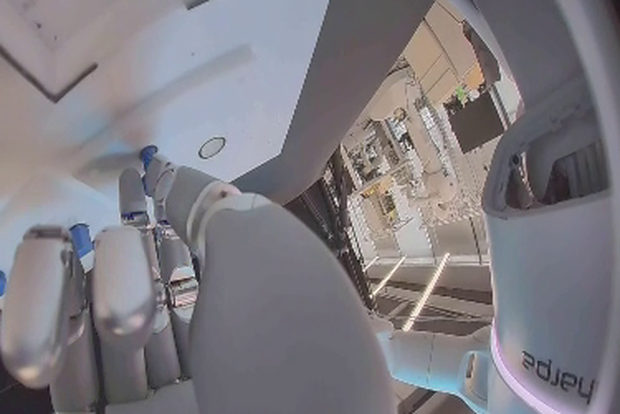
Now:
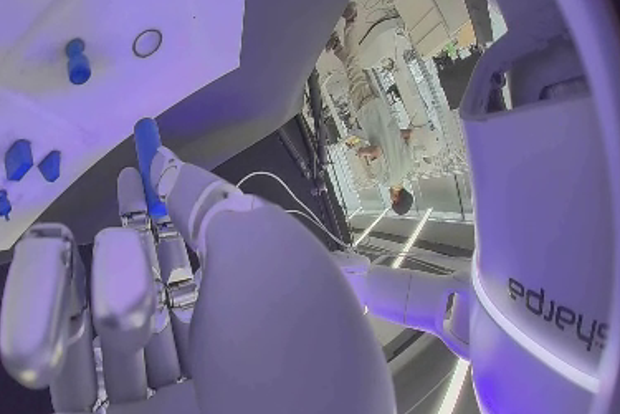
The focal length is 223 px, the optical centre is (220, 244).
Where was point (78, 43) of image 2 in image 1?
[152, 149]
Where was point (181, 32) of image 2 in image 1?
[240, 135]
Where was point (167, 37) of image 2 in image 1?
[229, 141]
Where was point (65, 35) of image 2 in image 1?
[141, 142]
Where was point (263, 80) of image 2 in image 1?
[297, 160]
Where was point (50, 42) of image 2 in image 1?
[125, 146]
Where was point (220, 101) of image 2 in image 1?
[258, 182]
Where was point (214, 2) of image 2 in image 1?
[271, 109]
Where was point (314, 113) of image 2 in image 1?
[336, 178]
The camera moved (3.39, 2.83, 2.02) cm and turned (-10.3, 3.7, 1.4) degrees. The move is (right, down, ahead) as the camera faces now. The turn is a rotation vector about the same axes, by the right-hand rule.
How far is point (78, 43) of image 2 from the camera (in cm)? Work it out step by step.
Same point in image 1: (152, 149)
Lens distortion: too large to triangulate
Estimated depth: about 9.6 cm
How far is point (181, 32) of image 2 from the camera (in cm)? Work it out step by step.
Same point in image 1: (240, 135)
Lens distortion: too large to triangulate
Estimated depth: about 14.3 cm
